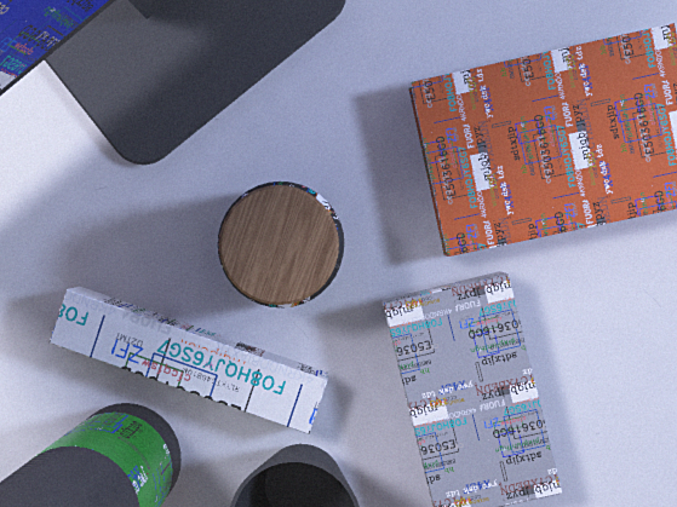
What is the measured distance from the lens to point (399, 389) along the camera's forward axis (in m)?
0.777

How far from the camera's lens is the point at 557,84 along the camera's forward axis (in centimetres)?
73.6

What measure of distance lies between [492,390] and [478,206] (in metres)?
0.135

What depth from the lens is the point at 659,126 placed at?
73.6 centimetres

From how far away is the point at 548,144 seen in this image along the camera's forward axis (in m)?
0.737

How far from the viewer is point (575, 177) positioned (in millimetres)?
738

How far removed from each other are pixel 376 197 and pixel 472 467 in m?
0.215

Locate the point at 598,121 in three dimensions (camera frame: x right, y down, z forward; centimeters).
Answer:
(18.8, -9.6, 73.7)

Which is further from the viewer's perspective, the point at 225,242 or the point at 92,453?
the point at 225,242

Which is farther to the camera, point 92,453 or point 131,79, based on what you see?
point 131,79

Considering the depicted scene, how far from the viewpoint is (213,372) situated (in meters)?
0.738

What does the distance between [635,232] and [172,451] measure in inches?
15.29

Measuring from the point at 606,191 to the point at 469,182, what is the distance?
0.323 ft

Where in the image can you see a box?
(189,358)

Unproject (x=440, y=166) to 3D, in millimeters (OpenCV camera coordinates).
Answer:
(74, -64, 739)

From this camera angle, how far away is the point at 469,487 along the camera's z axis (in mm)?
737

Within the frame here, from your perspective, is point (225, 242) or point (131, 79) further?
point (131, 79)

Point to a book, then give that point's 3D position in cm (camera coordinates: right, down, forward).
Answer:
(560, 140), at (16.1, -8.2, 73.7)

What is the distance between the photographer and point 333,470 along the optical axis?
67.6 centimetres
